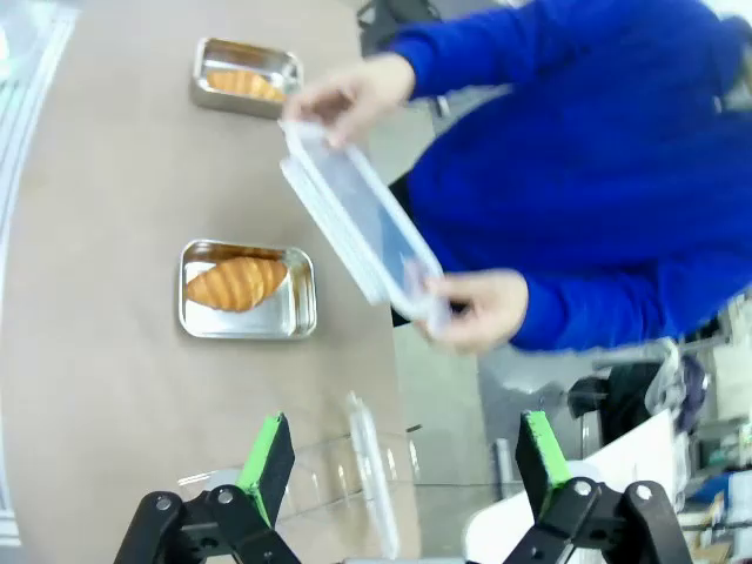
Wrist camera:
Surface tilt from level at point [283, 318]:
2 degrees
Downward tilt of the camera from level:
53 degrees
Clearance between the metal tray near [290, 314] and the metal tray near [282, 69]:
9.5 inches
